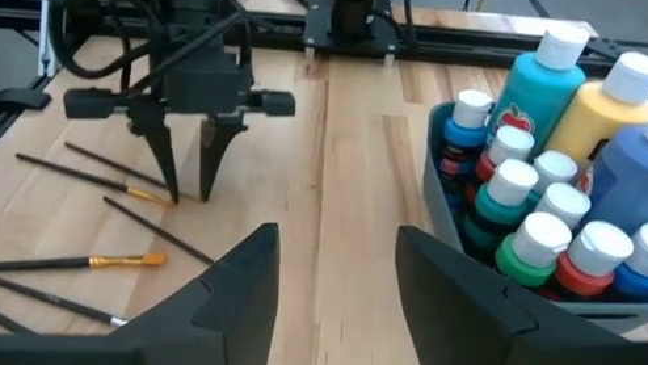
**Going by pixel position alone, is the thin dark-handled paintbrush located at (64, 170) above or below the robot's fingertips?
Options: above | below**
above

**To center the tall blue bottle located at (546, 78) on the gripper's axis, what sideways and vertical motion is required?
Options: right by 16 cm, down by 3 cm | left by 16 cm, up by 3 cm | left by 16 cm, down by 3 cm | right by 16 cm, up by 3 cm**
right by 16 cm, up by 3 cm

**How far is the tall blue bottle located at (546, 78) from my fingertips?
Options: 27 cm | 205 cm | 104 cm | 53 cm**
27 cm

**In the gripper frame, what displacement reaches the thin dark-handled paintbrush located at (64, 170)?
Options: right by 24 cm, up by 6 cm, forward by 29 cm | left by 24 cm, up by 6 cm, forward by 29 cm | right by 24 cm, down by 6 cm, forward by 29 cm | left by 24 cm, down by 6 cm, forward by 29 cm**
left by 24 cm, down by 6 cm, forward by 29 cm

